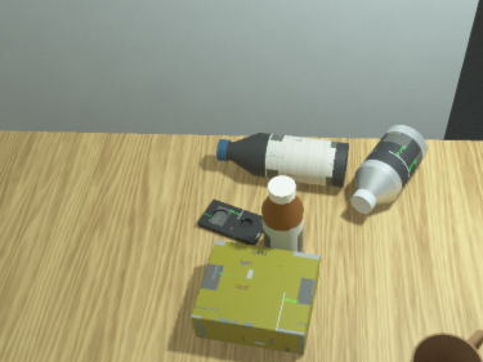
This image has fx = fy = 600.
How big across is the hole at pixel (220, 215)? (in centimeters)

2.2 cm.

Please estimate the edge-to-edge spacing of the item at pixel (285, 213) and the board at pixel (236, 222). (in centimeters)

1.3 cm.

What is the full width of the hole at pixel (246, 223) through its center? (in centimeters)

1.6 cm.

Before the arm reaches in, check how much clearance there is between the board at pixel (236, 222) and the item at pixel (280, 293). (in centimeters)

2.9 cm.

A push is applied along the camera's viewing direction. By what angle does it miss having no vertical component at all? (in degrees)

47 degrees.

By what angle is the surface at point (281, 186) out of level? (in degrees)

0 degrees.

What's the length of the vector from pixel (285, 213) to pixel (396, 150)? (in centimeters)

19.8 cm.

